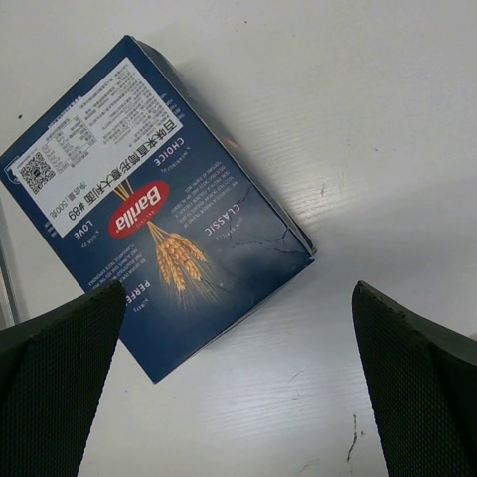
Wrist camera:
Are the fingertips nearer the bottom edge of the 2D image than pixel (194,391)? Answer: no
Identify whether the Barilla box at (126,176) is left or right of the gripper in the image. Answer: left
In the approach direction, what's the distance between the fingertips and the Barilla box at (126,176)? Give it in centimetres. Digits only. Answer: 11.3
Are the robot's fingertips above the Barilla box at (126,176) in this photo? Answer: no
